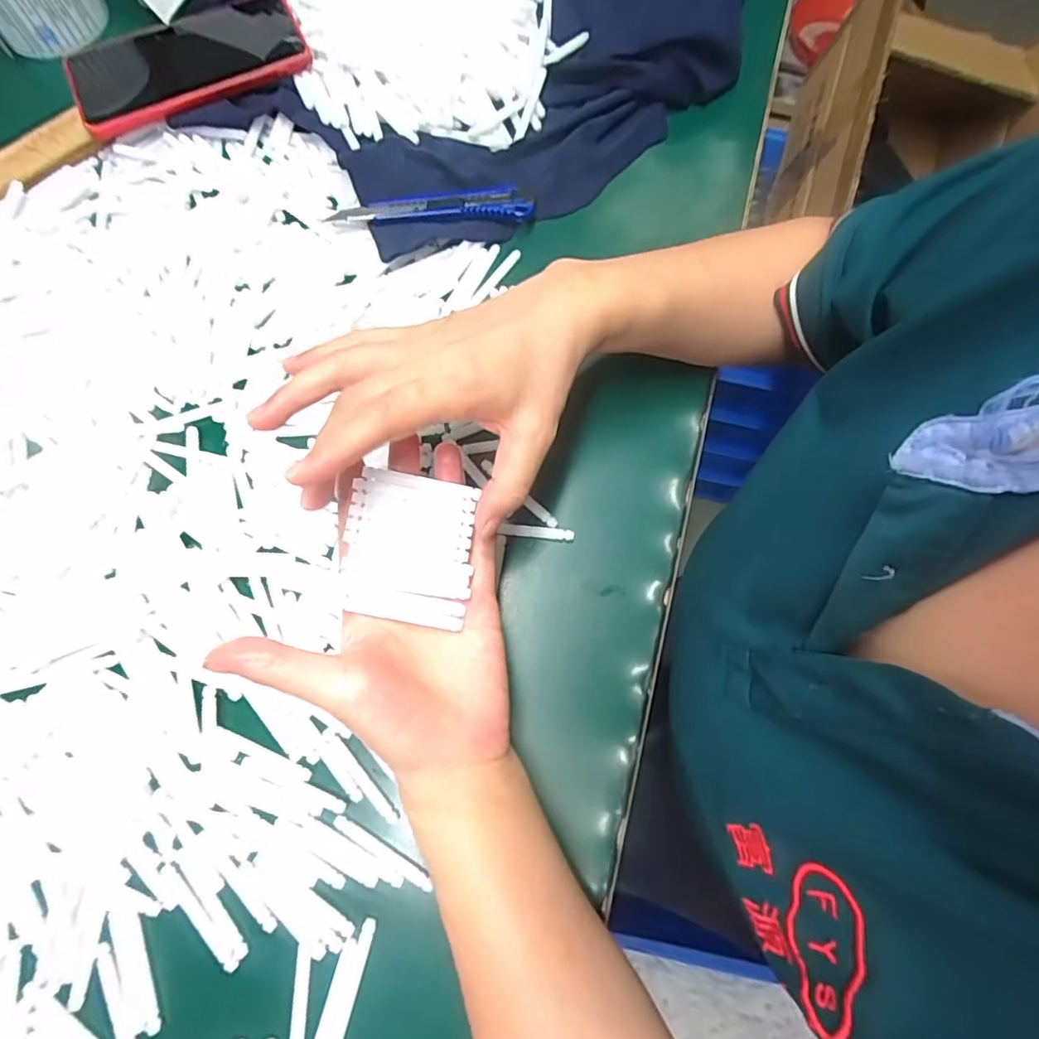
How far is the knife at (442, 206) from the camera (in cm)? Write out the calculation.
Edges: (335, 212), (535, 210)
True span across the view ≈ 13.9 cm
Span in the image = sqrt((535 - 335)^2 + (212 - 210)^2) = 200 px
Focal length ≈ 570 px
Distance from the camera = focal length * true span / span in the image = 570 * 13.9 / 200 = 39.6 cm
